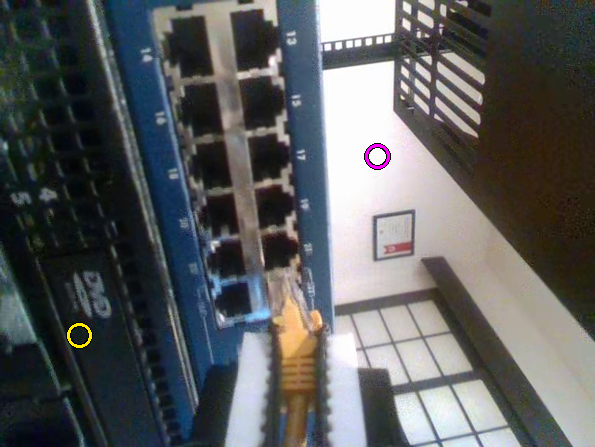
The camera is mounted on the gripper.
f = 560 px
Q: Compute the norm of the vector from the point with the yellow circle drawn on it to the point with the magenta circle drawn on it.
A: 375.2 centimeters
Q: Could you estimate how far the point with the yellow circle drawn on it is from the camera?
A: 14.1 centimeters
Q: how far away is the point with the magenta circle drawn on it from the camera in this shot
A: 382.4 centimeters
